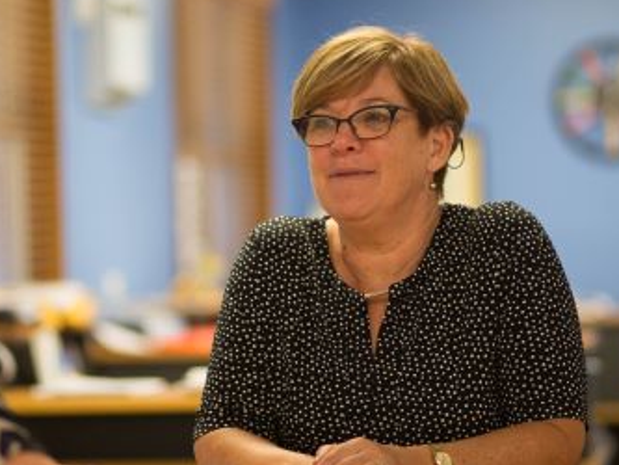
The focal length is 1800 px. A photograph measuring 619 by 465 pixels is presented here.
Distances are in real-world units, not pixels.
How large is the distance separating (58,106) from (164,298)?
1370mm

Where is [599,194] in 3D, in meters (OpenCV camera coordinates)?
(1.72, -0.23, 10.74)

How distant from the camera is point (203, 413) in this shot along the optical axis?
2612 millimetres

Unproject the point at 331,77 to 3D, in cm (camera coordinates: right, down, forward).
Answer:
(3, -22, 258)

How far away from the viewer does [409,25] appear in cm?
1089

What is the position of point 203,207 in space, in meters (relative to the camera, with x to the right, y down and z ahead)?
(-0.53, -0.12, 8.93)

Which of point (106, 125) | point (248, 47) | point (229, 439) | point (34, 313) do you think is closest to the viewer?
point (229, 439)

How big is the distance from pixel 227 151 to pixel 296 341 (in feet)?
22.7

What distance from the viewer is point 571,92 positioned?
426 inches

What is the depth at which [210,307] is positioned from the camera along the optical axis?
748cm

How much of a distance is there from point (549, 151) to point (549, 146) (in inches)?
1.3

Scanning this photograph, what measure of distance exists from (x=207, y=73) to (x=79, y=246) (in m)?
2.19

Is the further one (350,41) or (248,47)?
(248,47)

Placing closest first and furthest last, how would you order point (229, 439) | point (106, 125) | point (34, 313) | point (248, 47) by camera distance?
point (229, 439)
point (34, 313)
point (106, 125)
point (248, 47)

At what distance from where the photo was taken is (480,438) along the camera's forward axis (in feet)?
8.00

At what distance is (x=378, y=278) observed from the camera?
2613mm

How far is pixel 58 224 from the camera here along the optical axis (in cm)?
676

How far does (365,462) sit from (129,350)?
3.70m

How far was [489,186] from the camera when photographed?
10904mm

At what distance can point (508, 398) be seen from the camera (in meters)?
2.55

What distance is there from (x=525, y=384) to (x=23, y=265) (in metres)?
4.30

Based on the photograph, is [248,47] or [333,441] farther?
[248,47]

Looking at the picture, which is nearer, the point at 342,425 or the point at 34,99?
the point at 342,425
